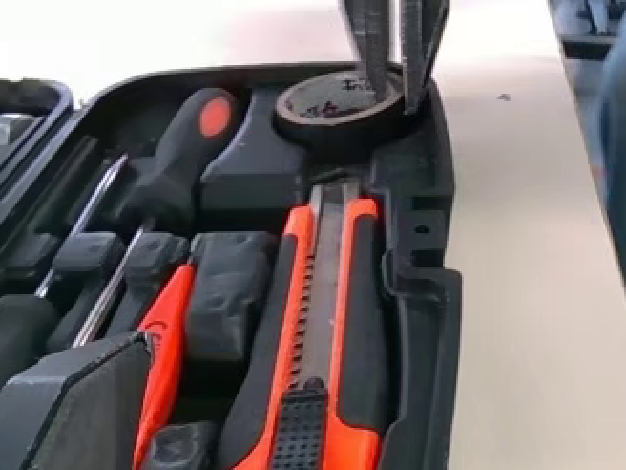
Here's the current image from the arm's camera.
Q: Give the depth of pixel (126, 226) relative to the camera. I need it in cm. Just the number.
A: 25.4
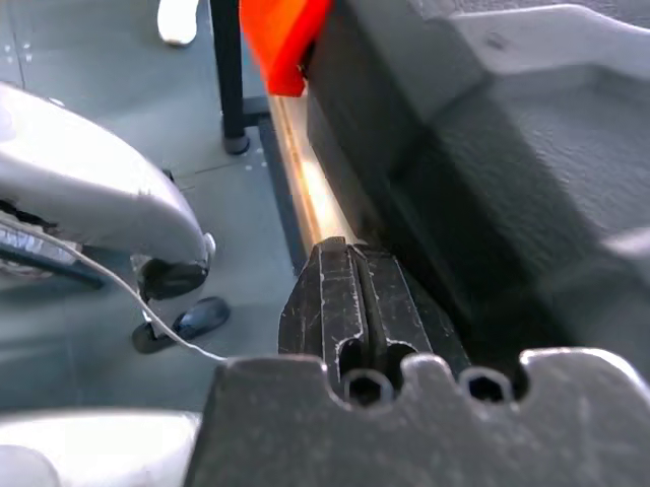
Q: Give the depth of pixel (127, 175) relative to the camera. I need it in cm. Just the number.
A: 34.8
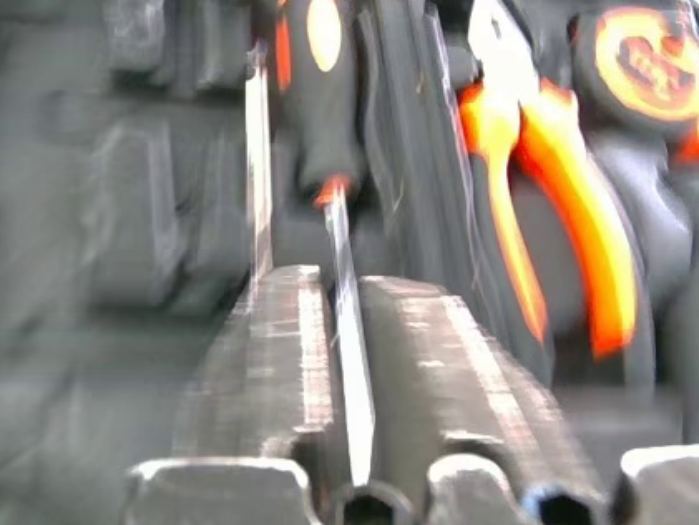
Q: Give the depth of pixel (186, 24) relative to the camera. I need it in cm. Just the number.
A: 21.1
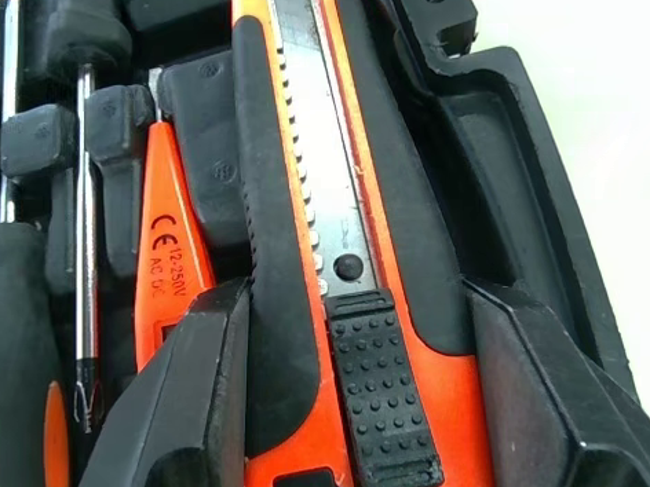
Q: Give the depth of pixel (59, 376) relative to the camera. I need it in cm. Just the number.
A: 11.5
